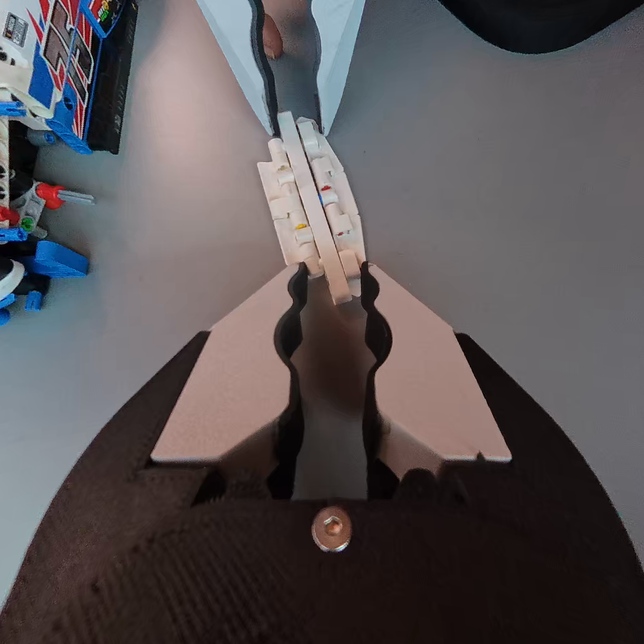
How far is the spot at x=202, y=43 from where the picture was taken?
around 17.9 cm

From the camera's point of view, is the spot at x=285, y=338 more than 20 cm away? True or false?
false

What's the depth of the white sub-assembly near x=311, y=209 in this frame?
around 15.6 cm

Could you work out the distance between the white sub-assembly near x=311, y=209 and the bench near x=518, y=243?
around 10.2 cm

